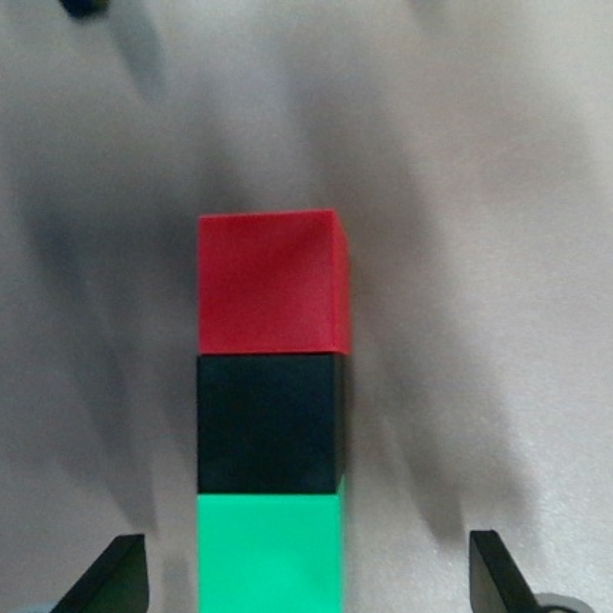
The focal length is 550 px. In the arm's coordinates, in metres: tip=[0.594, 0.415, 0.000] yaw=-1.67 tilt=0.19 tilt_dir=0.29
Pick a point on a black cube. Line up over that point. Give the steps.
Black cube: at (269, 422)
Spot straight below the gripper: (308, 541)
Offset right in the image ≈ -0.004 m
Offset up in the image ≈ 0.039 m
Image right, in the arm's axes = (cos(yaw), sin(yaw)) = (cos(-1.67), sin(-1.67)) = (-0.099, -0.995)
Image up, in the arm's axes = (-sin(yaw), cos(yaw)) = (0.995, -0.099)
Move = offset right × image right + offset up × image up = -0.004 × (-0.099, -0.995) + 0.039 × (0.995, -0.099) = (0.039, 0.000) m
Target = tip + move = (0.594, 0.415) + (0.039, 0.000) = (0.633, 0.415) m
Length of the move = √(0.039² + 0.000²) = 0.039 m
Lined up to begin with (within 0.02 m)? 0.039 ≥ 0.02, so no
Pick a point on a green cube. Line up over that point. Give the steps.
Green cube: at (269, 564)
Spot straight below the gripper: (308, 541)
Offset right in the image ≈ -0.004 m
Offset up in the image ≈ 0.006 m, ignoring height (the point only appears below the landing spot because of the viewpoint)
Image right, in the arm's axes = (cos(yaw), sin(yaw)) = (cos(-1.67), sin(-1.67)) = (-0.099, -0.995)
Image up, in the arm's axes = (-sin(yaw), cos(yaw)) = (0.995, -0.099)
Move = offset right × image right + offset up × image up = -0.004 × (-0.099, -0.995) + 0.006 × (0.995, -0.099) = (0.006, 0.003) m
Target = tip + move = (0.594, 0.415) + (0.006, 0.003) = (0.600, 0.418) m
Length of the move = √(0.006² + 0.003²) = 0.007 m
Lined up to begin with (within 0.02 m)? 0.007 < 0.02, so yes
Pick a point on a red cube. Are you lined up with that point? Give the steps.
Red cube: at (272, 281)
Spot straight below the gripper: (308, 541)
Offset right in the image ≈ -0.002 m
Offset up in the image ≈ 0.072 m
Image right, in the arm's axes = (cos(yaw), sin(yaw)) = (cos(-1.67), sin(-1.67)) = (-0.099, -0.995)
Image up, in the arm's axes = (-sin(yaw), cos(yaw)) = (0.995, -0.099)
Move = offset right × image right + offset up × image up = -0.002 × (-0.099, -0.995) + 0.072 × (0.995, -0.099) = (0.072, -0.005) m
Target = tip + move = (0.594, 0.415) + (0.072, -0.005) = (0.666, 0.410) m
Length of the move = √(0.072² + (-0.005)²) = 0.072 m
Lined up (within 0.02 m)? 0.072 ≥ 0.02, so no
